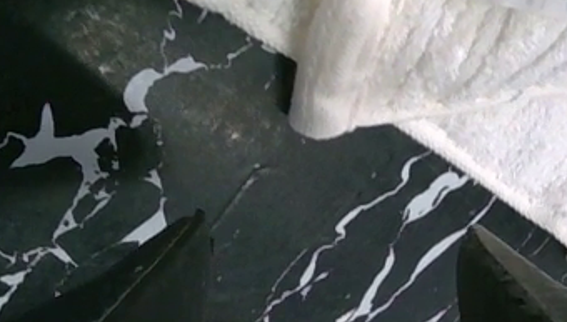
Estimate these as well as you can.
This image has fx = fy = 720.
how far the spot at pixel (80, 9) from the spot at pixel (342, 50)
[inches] 2.0 inches
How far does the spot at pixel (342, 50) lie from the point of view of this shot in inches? 5.8 inches
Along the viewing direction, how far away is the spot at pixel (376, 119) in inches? 6.6 inches
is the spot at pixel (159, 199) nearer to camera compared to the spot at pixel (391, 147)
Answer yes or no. Yes
